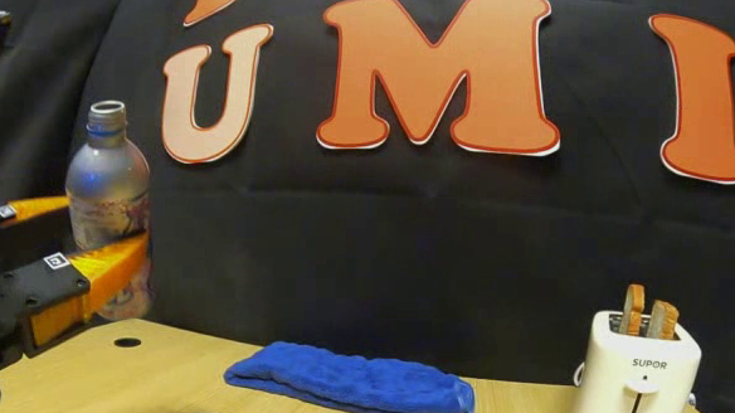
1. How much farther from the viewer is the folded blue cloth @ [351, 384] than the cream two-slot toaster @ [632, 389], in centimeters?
22.0 centimetres
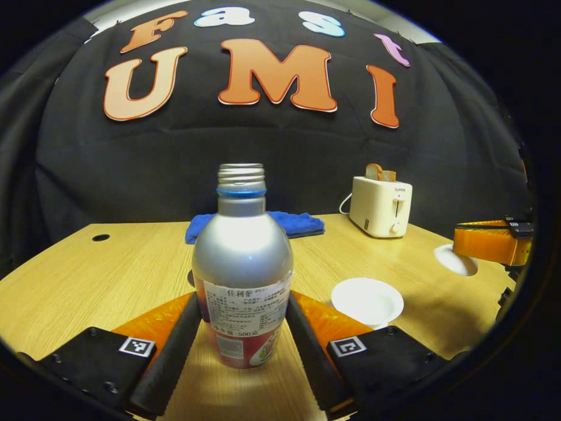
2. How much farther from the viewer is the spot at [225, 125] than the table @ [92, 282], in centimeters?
25.5 centimetres
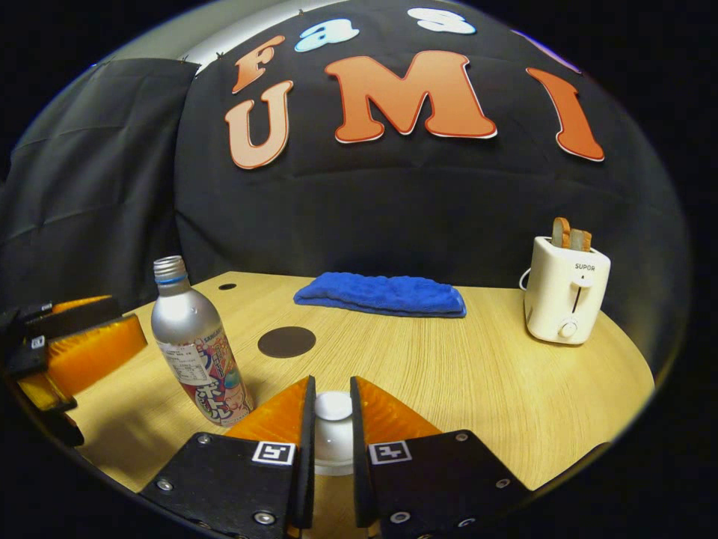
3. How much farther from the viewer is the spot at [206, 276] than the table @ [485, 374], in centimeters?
59.9 centimetres
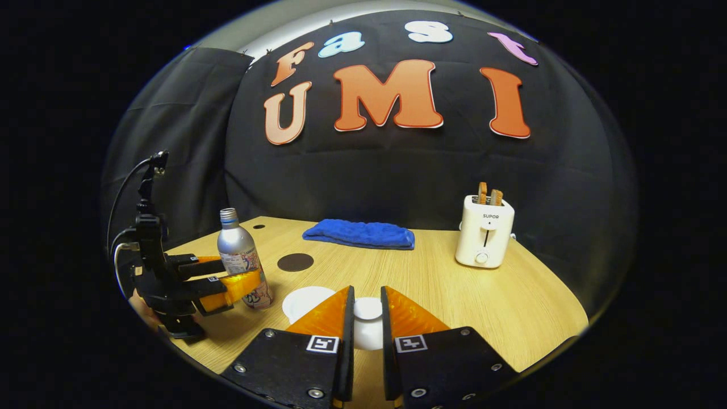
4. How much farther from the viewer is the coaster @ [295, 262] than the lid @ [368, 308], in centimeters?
31.6 centimetres
